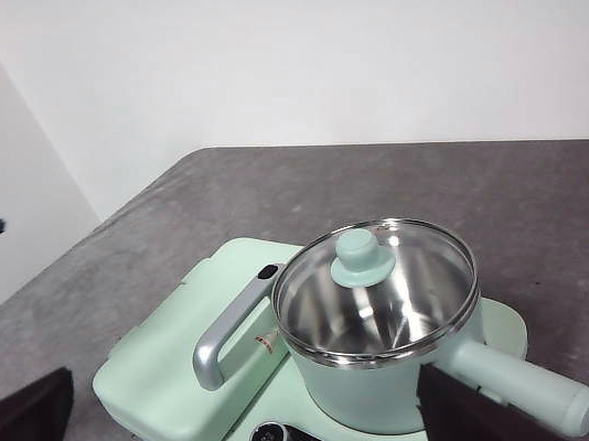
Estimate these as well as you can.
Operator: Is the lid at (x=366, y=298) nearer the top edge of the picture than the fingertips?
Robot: yes
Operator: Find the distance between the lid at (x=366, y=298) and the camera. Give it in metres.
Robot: 0.403
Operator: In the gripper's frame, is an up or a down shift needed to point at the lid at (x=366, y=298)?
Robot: down
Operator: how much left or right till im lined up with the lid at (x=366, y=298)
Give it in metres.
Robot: right: 0.098
